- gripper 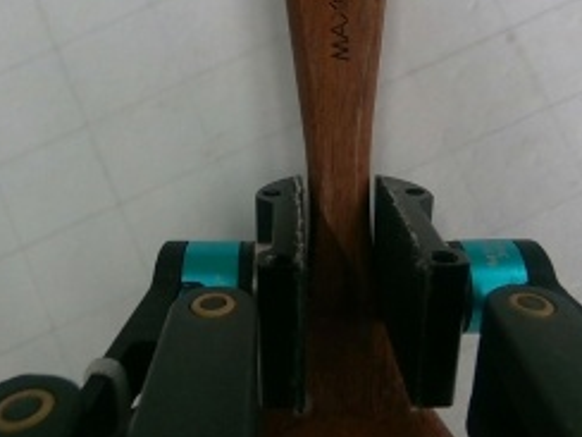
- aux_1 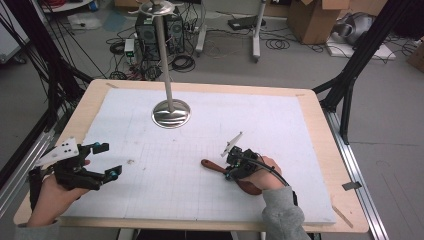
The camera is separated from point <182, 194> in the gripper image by 11.3 cm.
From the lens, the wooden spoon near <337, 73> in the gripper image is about 9.0 cm away.
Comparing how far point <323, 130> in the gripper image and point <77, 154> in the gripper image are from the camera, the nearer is point <323, 130> in the gripper image.
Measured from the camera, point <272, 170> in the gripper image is 11.3 cm away.
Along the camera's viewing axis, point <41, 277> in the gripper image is 11.3 cm out.
